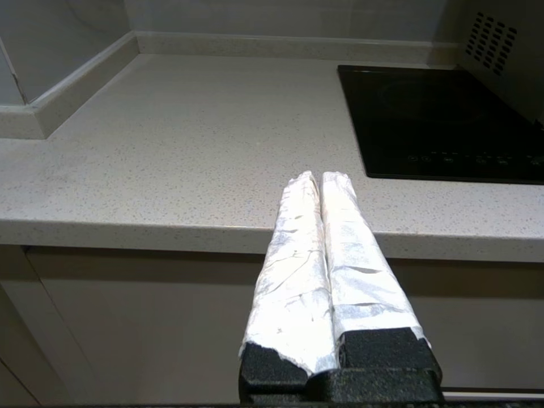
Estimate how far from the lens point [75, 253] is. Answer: 51.5 centimeters
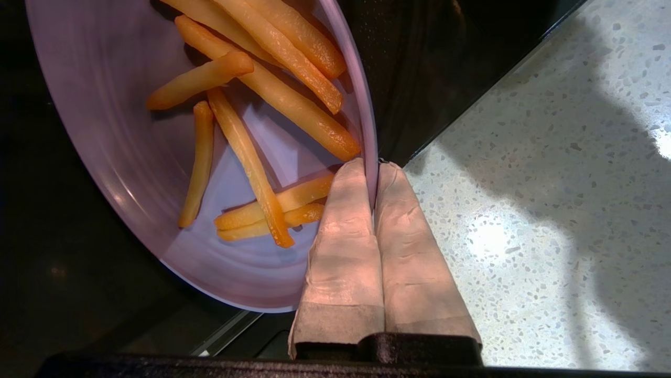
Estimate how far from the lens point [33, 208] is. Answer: 25.2 centimeters
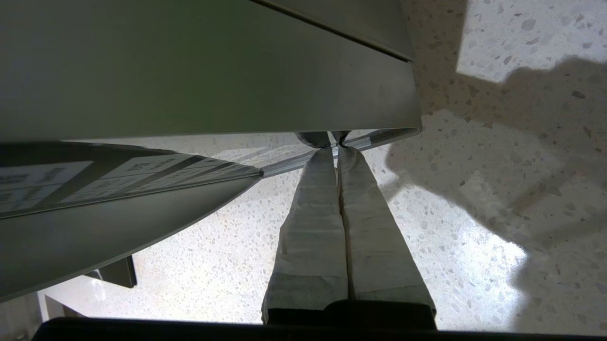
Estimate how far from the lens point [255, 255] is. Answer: 25.6 centimeters
